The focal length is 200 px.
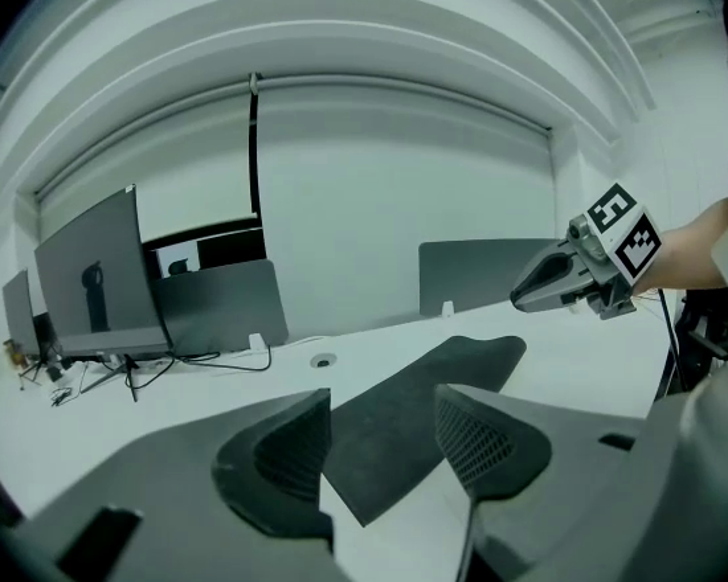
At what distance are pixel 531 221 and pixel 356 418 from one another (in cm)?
138.1

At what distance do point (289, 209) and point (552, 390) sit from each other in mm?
946

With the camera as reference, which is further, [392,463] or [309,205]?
[309,205]

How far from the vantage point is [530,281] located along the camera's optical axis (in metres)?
0.219

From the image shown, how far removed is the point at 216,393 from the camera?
0.372 m

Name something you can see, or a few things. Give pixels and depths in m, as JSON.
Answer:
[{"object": "mat", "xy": [410, 418], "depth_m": 0.281}]

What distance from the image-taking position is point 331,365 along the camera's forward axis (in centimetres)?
46.1

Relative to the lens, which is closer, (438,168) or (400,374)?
(400,374)

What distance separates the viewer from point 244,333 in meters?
0.528

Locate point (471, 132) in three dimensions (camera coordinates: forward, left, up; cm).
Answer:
(77.5, -53.1, 81.2)

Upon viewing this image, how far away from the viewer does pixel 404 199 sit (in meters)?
0.801

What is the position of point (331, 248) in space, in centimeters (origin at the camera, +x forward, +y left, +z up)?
(79.6, 13.1, 17.3)

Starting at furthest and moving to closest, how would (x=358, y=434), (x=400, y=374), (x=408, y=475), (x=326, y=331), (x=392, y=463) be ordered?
(x=326, y=331) → (x=400, y=374) → (x=358, y=434) → (x=392, y=463) → (x=408, y=475)

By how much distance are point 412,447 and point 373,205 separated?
2.613 feet

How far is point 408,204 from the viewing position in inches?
31.81

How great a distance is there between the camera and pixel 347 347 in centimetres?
53.9

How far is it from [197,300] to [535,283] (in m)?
0.749

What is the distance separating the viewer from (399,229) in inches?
32.49
